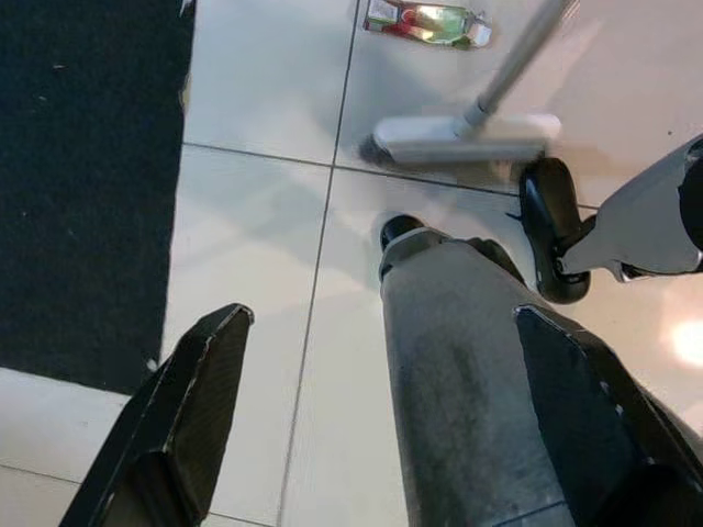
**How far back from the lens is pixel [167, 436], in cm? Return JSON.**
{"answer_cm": 6.6}

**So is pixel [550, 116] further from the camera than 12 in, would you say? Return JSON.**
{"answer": true}

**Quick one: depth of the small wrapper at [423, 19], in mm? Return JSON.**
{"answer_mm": 575}

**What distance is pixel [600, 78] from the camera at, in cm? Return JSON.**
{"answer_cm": 57.9}

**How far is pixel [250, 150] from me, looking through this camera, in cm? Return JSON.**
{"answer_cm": 61.7}

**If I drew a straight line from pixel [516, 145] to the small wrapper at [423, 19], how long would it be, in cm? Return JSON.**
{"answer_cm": 20.5}

